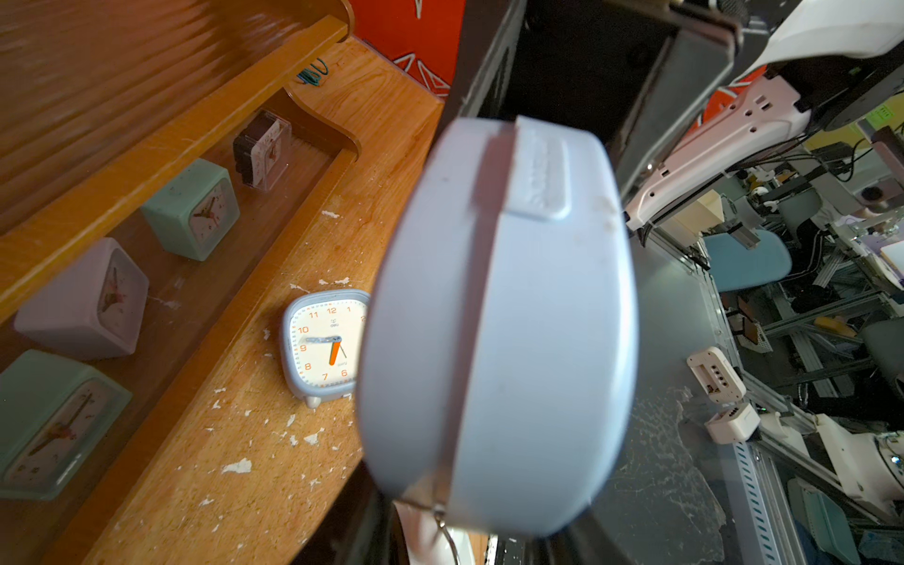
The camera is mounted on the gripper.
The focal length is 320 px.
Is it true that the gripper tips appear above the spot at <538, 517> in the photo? Yes.
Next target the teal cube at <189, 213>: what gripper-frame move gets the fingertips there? Should be 0.207 m left, 0.017 m up and 0.176 m forward.
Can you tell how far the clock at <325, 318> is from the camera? It's roughly 0.302 m from the lens.
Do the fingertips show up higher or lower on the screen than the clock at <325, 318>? The fingertips are lower in the camera image.
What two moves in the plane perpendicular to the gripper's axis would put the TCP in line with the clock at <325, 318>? The in-plane displacement from the gripper axis to the clock at <325, 318> amounts to 0.126 m left and 0.084 m down.
